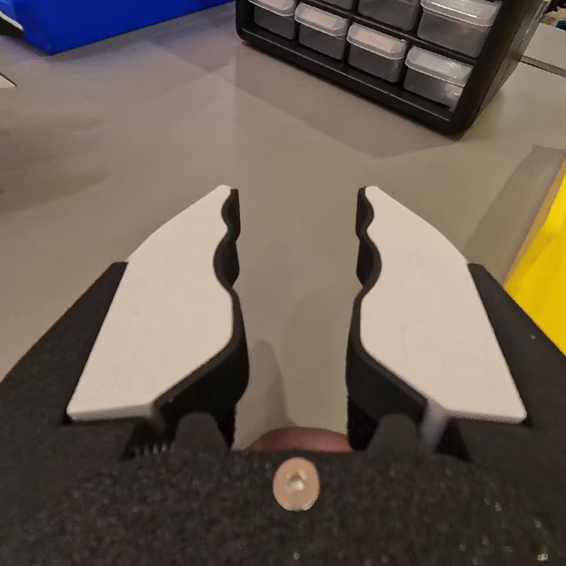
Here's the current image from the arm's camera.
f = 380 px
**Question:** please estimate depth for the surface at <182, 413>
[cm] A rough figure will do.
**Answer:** Around 7 centimeters.

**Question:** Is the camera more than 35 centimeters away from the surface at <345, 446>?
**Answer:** no

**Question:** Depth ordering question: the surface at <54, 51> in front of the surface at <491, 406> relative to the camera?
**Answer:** no

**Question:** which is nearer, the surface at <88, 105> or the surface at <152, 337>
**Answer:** It looks like the surface at <152, 337> is nearer.

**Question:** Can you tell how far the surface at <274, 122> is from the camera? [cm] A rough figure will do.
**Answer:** Roughly 31 centimeters.

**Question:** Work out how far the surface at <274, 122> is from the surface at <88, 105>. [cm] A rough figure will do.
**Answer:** Around 15 centimeters, point to point.

